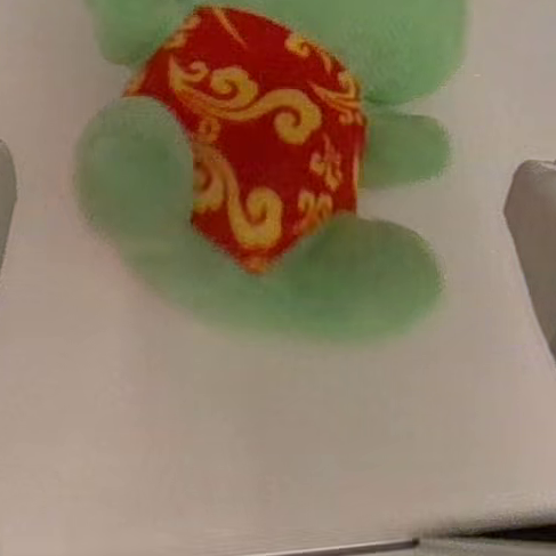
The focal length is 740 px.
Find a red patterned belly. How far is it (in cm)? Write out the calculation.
Pixel: (262, 95)
Endpoints: (186, 21), (322, 223)
Apparent size = √((322 − 186)² + (223 − 21)²) = 244 px
Actual size ≈ 6.7 cm
Depth = focal length × actual size / apparent size = 740 × 6.7 / 244 = 20.3 cm
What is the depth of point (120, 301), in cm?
25.4
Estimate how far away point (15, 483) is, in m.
0.228
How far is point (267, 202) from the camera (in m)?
0.197
